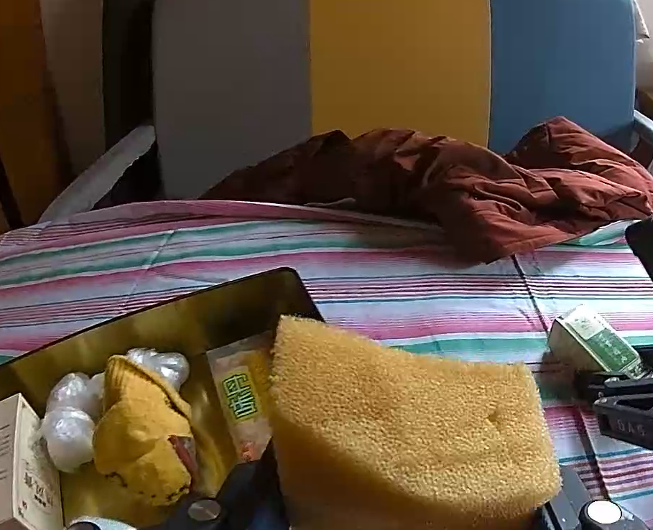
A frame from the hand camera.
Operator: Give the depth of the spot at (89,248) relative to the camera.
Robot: 18.9 in
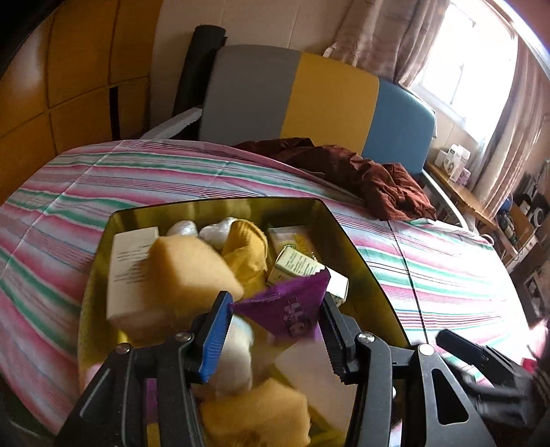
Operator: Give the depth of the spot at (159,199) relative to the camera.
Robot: 11.8 in
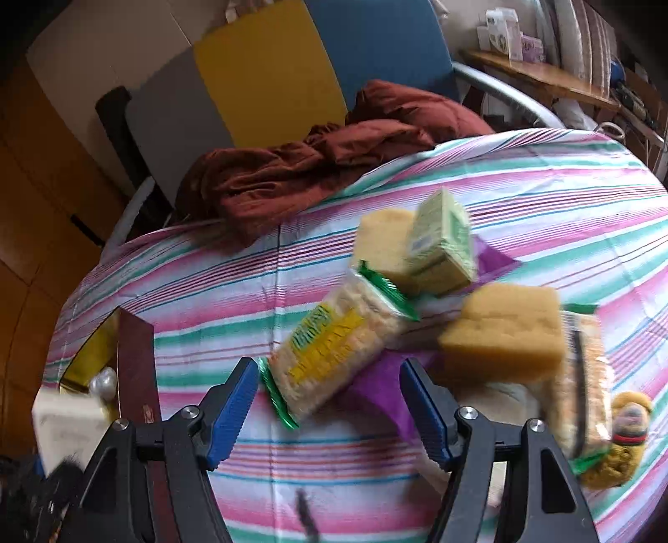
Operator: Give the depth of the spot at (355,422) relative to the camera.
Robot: 6.1 in
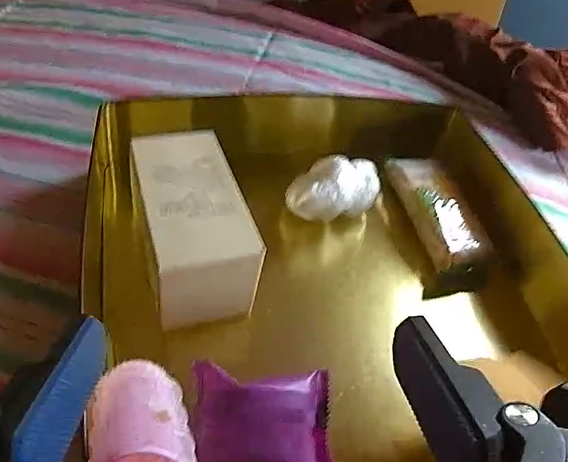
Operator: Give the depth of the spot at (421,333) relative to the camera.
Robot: 4.2 in
